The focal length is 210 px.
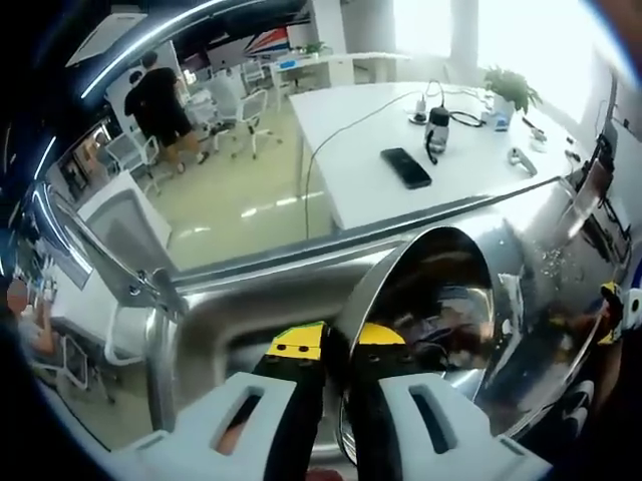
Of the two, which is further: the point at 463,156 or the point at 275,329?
the point at 463,156

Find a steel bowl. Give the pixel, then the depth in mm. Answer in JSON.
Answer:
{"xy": [441, 302], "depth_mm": 176}

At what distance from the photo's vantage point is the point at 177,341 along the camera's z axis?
0.270m

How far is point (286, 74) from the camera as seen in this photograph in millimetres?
3426

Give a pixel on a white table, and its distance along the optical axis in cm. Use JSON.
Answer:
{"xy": [361, 185], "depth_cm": 49.2}

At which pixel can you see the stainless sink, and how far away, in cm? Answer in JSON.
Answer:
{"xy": [231, 322], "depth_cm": 32.3}

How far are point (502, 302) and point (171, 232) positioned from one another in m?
2.342

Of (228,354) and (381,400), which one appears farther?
(228,354)

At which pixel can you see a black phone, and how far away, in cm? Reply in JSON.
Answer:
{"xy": [405, 167], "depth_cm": 50.5}

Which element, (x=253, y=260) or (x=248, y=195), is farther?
(x=248, y=195)

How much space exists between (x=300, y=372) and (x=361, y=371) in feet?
0.074

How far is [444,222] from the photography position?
341mm

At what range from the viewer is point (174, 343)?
265 mm

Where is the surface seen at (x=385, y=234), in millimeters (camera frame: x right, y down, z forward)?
(94, 8, 341)

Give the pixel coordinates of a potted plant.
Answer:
[507,89]

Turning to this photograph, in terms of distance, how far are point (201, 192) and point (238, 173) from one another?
0.480 meters

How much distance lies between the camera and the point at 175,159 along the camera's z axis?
212.3cm

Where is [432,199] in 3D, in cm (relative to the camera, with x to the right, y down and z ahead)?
(23.8, -6.9, 43.9)

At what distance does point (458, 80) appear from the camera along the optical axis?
2.324 metres

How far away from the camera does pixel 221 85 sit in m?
1.535

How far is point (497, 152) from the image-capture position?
0.546 m

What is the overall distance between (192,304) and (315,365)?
351mm
